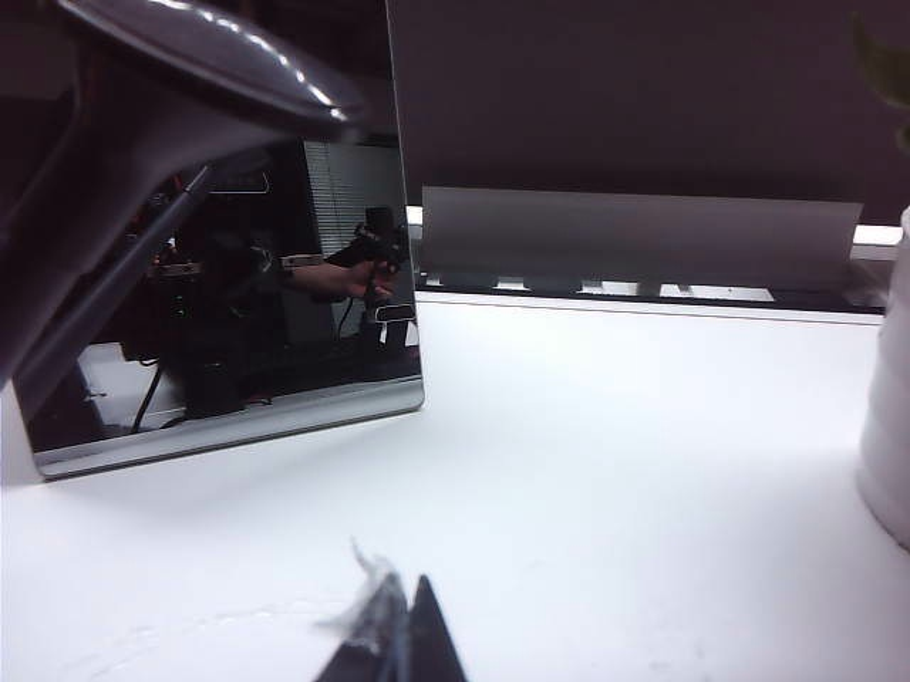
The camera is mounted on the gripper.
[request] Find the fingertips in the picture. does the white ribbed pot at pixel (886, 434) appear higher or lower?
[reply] higher
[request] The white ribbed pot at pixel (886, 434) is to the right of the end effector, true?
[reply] yep
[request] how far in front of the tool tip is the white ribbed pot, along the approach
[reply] approx. 16.8 cm
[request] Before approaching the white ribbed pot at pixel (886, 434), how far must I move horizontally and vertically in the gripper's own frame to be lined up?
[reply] 19.3 cm right, 9.5 cm down
